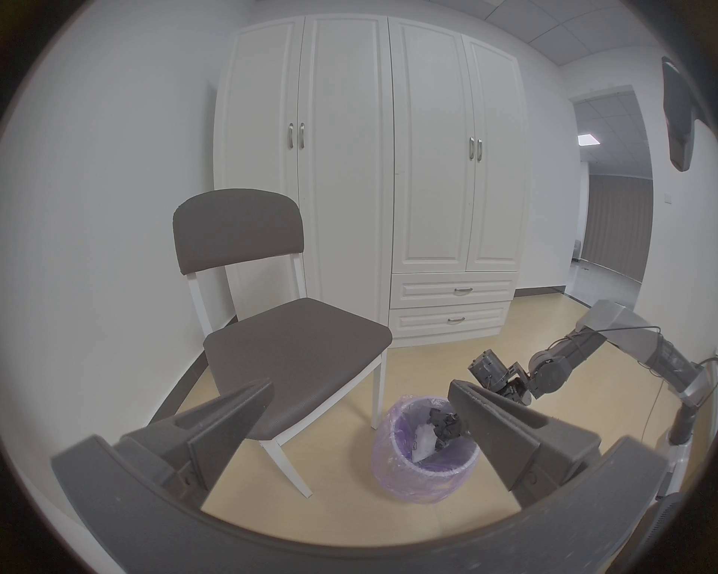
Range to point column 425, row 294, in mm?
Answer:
About 947 mm
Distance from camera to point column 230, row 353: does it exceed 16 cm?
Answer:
Yep
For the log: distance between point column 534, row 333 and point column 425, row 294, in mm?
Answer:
About 982 mm
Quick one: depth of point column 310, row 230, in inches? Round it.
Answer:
About 31 in
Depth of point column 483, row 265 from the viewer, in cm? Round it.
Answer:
About 92 cm
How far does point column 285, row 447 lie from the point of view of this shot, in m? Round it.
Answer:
About 0.53 m
